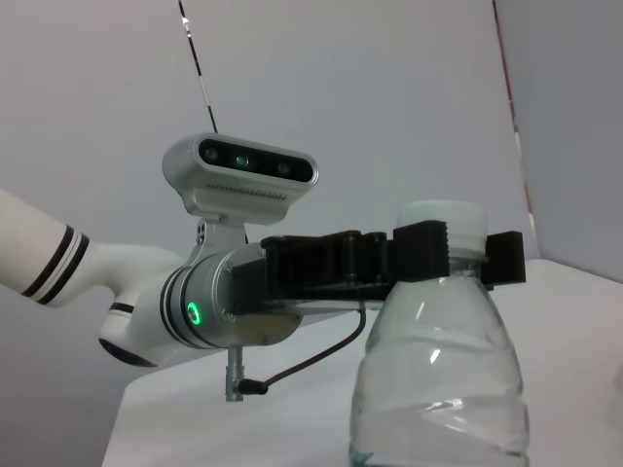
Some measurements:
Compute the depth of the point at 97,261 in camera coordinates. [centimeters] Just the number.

41.9

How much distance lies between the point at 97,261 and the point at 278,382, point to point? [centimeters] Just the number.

28.9

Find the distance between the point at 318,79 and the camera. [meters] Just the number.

0.760

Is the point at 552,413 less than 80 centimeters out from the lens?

Yes

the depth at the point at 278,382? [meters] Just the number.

0.643

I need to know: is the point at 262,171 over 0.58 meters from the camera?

No

